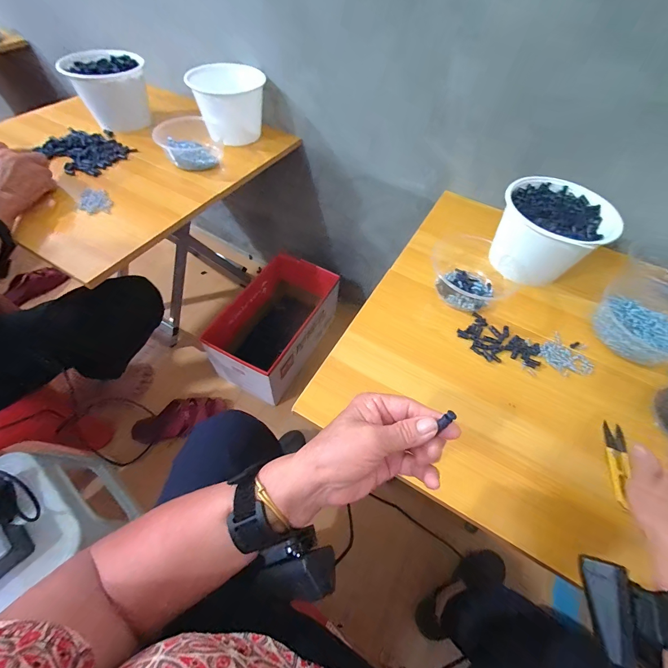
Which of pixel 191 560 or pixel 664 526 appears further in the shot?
pixel 664 526

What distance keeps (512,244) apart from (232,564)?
0.588 meters

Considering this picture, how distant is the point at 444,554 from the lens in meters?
0.736

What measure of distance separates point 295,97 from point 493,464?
876 millimetres

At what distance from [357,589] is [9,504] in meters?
0.690

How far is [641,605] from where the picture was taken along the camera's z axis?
255 millimetres

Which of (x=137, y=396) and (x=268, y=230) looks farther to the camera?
(x=268, y=230)

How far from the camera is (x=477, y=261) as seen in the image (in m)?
0.579

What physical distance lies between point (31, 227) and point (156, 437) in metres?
0.554

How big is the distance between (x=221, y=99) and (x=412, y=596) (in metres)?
1.206

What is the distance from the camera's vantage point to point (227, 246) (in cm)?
121.1

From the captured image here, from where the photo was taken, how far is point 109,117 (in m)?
0.785

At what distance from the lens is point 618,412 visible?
16.68 inches

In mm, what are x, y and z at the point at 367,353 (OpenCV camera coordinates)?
(48, 28, 458)

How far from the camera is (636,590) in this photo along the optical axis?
263 mm

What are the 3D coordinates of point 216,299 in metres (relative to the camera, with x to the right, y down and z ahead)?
(-0.423, -0.125, 1.136)

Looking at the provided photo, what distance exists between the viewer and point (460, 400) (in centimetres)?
43.6

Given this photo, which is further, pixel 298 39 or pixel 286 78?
pixel 286 78

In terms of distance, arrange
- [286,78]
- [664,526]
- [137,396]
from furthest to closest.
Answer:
[137,396], [286,78], [664,526]

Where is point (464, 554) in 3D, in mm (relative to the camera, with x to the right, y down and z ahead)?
(304, 512, 734)

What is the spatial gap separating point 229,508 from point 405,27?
784 mm

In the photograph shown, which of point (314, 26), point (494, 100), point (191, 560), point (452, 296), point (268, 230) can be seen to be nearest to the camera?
point (191, 560)

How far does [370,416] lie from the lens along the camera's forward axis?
25.0 centimetres
